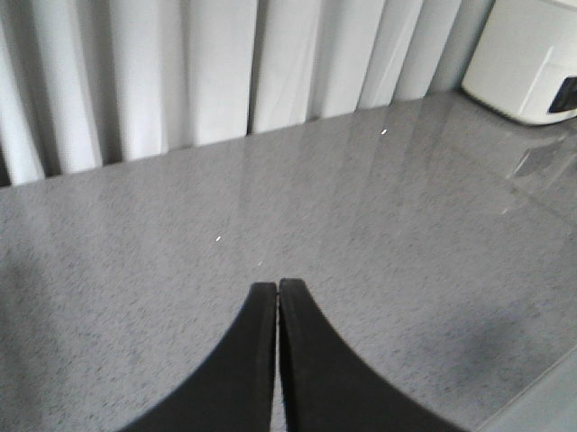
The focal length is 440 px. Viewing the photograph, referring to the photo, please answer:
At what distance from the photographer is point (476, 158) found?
3.057ft

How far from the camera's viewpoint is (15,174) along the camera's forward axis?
2.338ft

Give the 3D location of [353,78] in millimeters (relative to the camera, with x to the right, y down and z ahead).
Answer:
(139, -251, 947)

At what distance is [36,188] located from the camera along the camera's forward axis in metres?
0.71

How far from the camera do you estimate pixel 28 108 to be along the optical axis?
67.4cm

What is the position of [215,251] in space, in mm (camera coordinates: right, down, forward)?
(-107, 81, 647)

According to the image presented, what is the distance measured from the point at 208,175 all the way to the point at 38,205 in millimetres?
266

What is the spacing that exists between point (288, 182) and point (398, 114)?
392 millimetres

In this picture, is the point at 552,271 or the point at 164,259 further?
the point at 552,271

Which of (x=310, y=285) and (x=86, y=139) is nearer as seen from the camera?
(x=310, y=285)

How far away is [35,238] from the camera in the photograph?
629 mm

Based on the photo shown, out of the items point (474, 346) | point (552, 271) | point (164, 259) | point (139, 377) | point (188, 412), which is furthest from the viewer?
point (552, 271)

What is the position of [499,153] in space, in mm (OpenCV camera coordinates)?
(456, -92, 963)

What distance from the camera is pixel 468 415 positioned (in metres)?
0.50

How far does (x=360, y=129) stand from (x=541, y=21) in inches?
18.06

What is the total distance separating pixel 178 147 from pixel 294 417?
2.685 feet

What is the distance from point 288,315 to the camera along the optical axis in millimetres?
93

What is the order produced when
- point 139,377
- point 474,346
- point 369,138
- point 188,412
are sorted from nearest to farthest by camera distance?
point 188,412 < point 139,377 < point 474,346 < point 369,138

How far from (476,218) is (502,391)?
32.4 centimetres

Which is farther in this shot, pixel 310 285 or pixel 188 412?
pixel 310 285

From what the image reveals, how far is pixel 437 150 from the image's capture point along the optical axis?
93.6 centimetres

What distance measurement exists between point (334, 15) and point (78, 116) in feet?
1.56

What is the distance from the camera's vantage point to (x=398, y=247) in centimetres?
69.4
